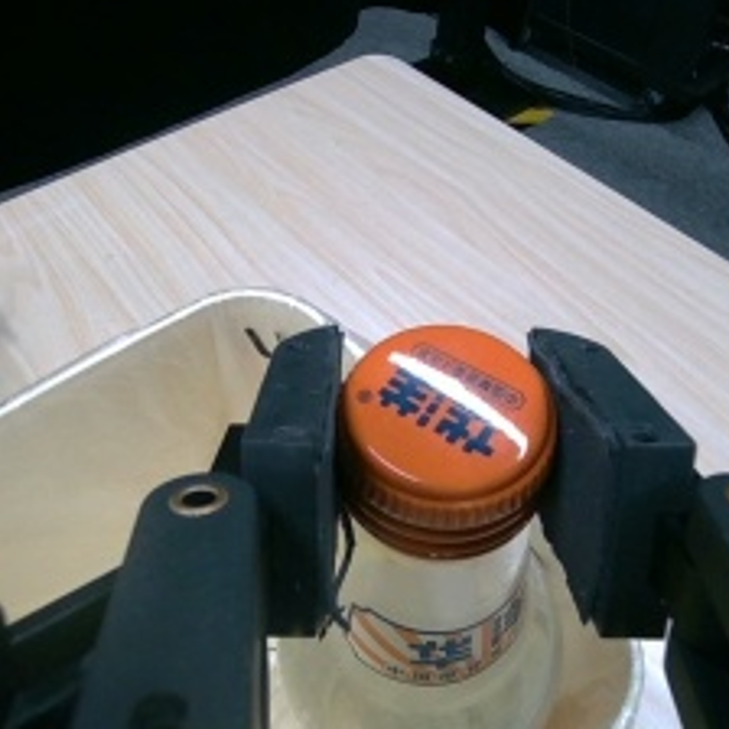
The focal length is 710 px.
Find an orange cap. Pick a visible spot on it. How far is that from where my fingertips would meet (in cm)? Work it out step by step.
Where the fingertips would meet: at (428, 379), depth: about 11.2 cm
Orange cap: at (447, 411), depth: about 8.7 cm
Ahead = object depth - fingertip depth = 8.7 - 11.2 = -2.5 cm
Right of the fingertips: about 0.0 cm
Down from the fingertips: about 0.3 cm
Total distance = sqrt(ahead^2 + right^2 + down^2) = sqrt((-2.5)^2 + 0.0^2 + 0.3^2) = 2.5 cm
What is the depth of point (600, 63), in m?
1.669
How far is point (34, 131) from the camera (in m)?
1.175
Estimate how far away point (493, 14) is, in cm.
174.0
